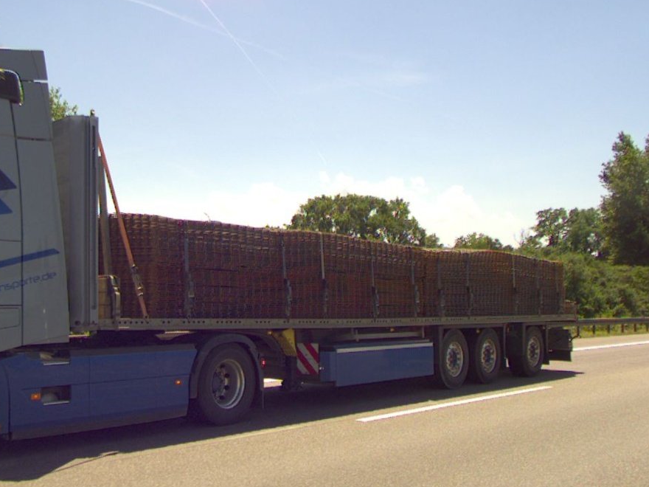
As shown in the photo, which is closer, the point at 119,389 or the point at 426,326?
the point at 119,389

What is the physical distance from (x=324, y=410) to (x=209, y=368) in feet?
7.04

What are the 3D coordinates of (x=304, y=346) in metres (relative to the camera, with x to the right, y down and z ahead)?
(-0.31, 1.44, 10.72)

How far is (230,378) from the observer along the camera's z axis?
29.0 feet

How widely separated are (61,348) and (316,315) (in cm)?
380

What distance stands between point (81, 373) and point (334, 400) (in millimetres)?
4820

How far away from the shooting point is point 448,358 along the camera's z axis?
13276mm

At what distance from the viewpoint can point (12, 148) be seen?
265 inches

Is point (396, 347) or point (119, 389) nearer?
point (119, 389)

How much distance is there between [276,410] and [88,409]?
10.8 ft

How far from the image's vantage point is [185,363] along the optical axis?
27.1ft

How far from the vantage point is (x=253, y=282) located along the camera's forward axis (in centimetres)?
951

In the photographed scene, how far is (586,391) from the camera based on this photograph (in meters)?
13.0

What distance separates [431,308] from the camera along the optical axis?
42.7ft

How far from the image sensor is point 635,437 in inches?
342

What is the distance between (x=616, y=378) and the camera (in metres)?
15.5

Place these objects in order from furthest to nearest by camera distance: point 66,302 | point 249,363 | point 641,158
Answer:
point 641,158 → point 249,363 → point 66,302

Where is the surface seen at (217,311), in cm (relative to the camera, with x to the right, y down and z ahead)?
(-132, 80, 900)

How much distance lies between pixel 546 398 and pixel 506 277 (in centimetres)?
362

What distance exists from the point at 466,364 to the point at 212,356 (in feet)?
20.8

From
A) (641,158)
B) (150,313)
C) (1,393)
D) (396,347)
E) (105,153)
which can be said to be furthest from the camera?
(641,158)

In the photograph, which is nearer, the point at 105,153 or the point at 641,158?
the point at 105,153

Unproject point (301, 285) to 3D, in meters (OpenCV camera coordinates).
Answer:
(-0.34, 0.56, 10.12)
